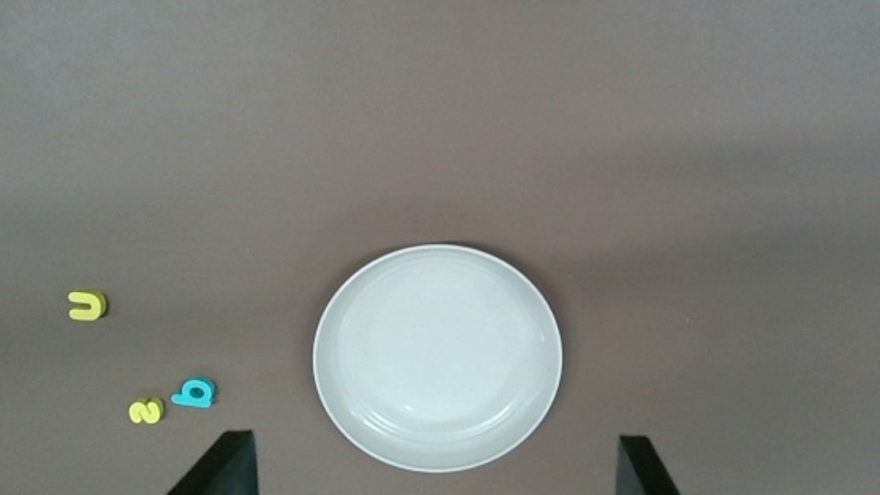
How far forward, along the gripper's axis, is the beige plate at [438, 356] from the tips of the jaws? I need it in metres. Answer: 0.343 m or so.
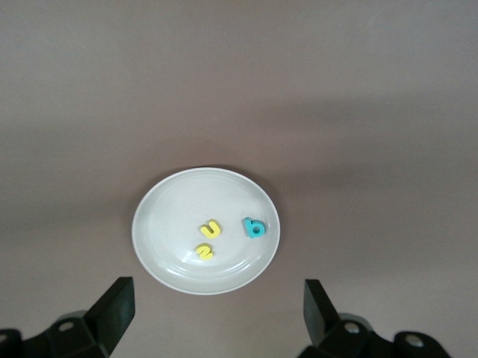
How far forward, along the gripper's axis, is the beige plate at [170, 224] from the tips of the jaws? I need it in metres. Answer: 0.237 m or so.
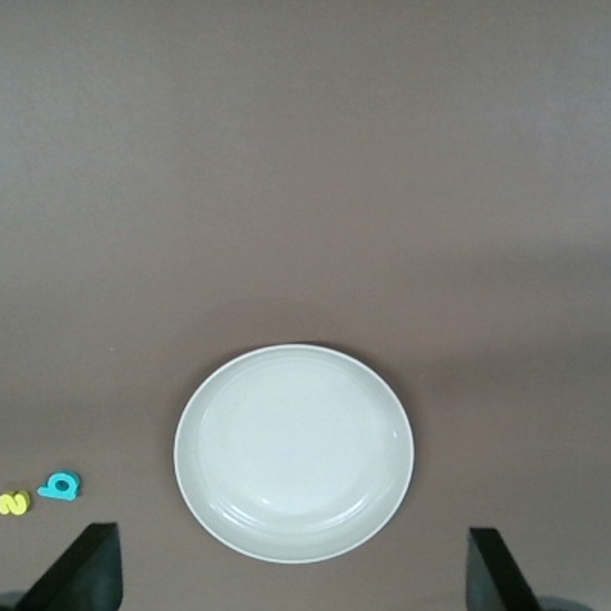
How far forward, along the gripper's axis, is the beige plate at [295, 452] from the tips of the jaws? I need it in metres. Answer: 0.343 m or so.
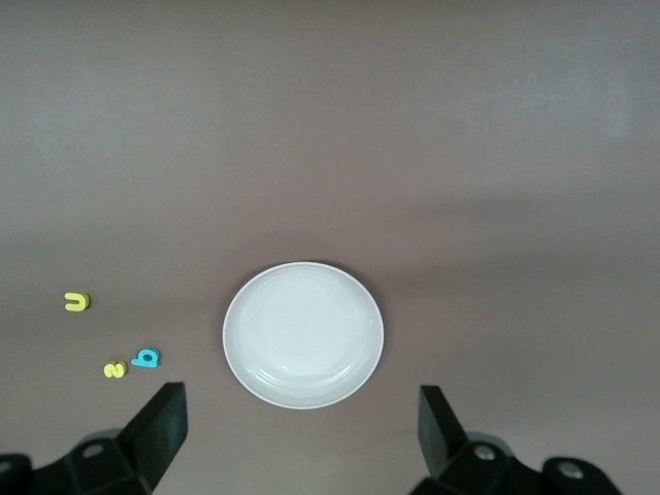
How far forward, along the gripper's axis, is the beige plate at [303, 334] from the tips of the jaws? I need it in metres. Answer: 0.343 m or so.
